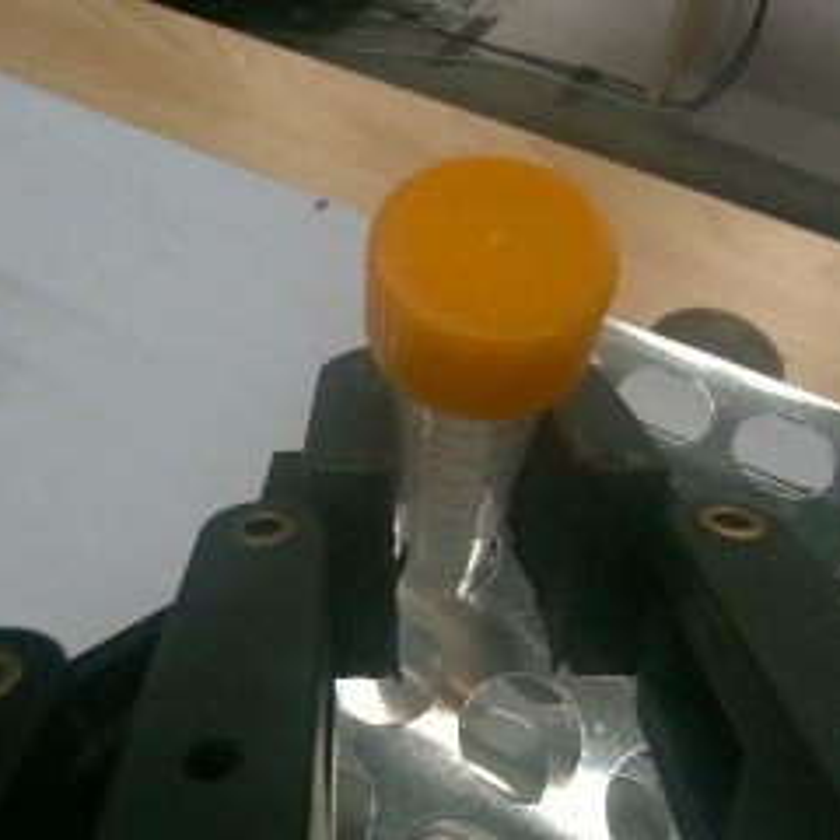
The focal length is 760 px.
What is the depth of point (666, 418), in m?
0.148
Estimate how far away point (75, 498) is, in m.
0.219
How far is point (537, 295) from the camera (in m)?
0.056
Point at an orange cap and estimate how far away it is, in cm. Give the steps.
Position in the image: (488, 236)
Opposite edges: (490, 159), (490, 418)
Span in the image = 418 − 159 = 259 px
Actual span ≈ 2.0 cm
Depth = focal length × actual span ÷ span in the image = 760 × 2.0 ÷ 259 = 5.9 cm
